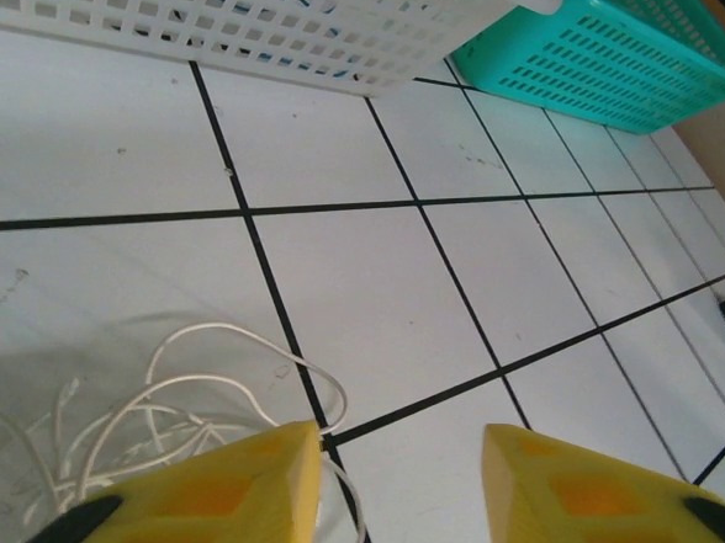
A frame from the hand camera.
1. left or right: which way does the teal basket at (x=634, y=57) go to reach the white basket at (x=358, y=32)?
left
2. After the gripper moves 9 cm in its pointing direction, are the fingertips short of the point level with the white basket at (x=358, y=32)? Yes or no?
Yes
3. With respect to the camera, is the teal basket at (x=634, y=57) moved farther or closer when it's brought to the white basket at (x=358, y=32)?
closer
